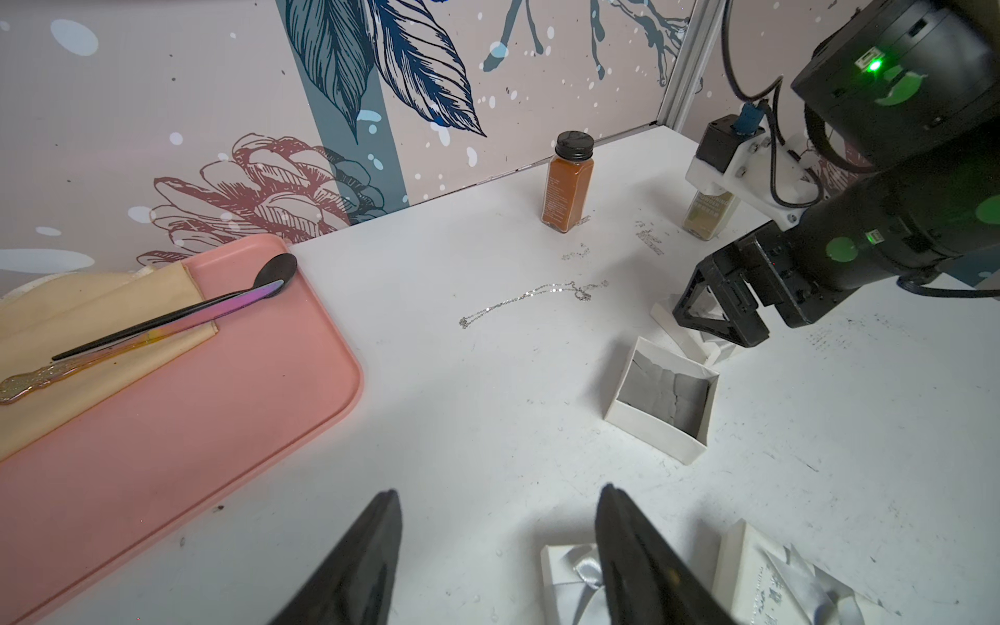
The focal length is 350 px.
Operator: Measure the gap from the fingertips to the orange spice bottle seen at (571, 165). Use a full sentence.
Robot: The gap between the jaw tips and the orange spice bottle seen at (571, 165) is about 374 mm.
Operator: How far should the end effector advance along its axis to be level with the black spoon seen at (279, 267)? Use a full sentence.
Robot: For the fingertips to be even with the black spoon seen at (279, 267), the arm must advance 292 mm.
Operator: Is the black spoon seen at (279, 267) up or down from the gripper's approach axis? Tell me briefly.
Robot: It's down in the gripper's frame.
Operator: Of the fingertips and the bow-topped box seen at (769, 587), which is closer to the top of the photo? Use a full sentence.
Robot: The fingertips are closer to the top edge than the bow-topped box seen at (769, 587).
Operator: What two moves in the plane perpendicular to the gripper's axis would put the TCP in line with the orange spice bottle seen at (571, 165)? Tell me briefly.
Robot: Move the gripper 84 mm right and 40 mm up.
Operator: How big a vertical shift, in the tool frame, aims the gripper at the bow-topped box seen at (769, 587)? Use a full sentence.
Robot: Looking through the wrist camera, the vertical separation between the gripper's forward line and the bow-topped box seen at (769, 587) is 139 mm down.
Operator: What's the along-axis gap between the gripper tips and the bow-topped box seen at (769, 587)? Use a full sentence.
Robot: The along-axis distance from the fingertips to the bow-topped box seen at (769, 587) works out to 49 mm.
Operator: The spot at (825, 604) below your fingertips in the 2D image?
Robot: Yes.
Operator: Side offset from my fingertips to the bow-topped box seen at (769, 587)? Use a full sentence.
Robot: Relative to the jaws, the side-to-side position of the bow-topped box seen at (769, 587) is 156 mm right.
